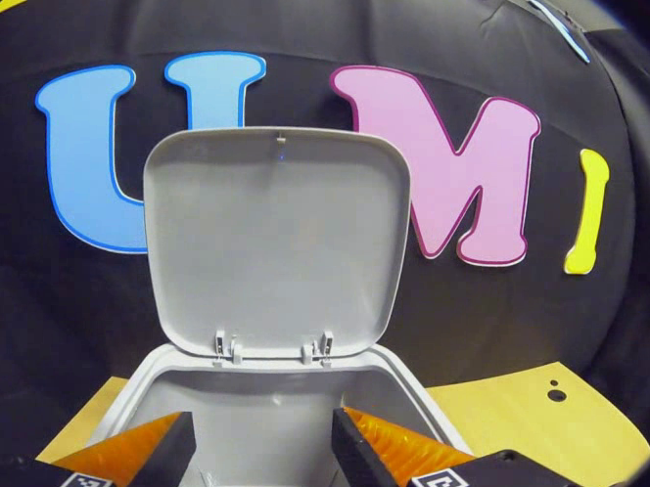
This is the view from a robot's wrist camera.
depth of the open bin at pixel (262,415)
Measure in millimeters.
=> 252 millimeters
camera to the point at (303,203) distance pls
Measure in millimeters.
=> 216 millimeters
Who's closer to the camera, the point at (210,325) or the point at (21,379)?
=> the point at (210,325)
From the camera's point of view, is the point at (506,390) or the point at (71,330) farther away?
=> the point at (506,390)
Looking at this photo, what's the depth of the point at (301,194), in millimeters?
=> 213 millimeters
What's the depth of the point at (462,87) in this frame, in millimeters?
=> 382 millimeters
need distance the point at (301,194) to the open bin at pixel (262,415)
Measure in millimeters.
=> 231 millimeters
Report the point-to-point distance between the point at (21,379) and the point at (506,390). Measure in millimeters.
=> 1082 millimeters
